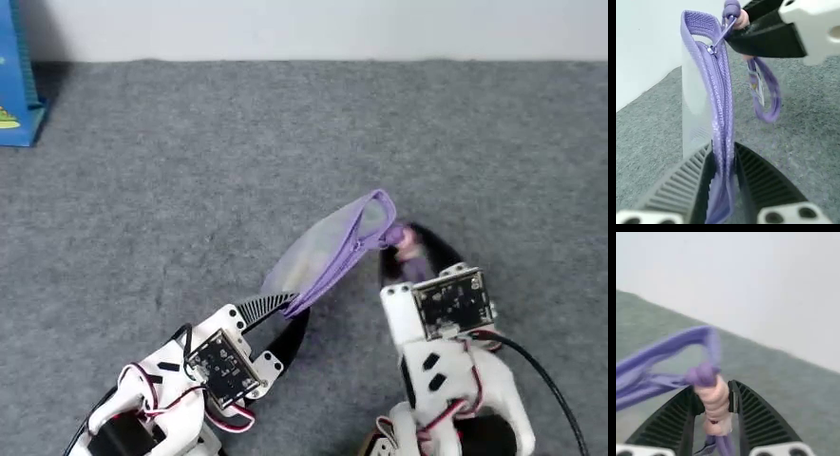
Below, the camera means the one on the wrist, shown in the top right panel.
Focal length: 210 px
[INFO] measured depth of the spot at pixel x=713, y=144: 12.7cm.
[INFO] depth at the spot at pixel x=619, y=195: 31.6cm.
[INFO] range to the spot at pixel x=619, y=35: 46.9cm.
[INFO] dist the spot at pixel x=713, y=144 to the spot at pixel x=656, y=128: 31.2cm.
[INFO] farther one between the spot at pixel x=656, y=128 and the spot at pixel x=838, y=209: The spot at pixel x=656, y=128.
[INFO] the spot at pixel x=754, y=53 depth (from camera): 14.6cm.
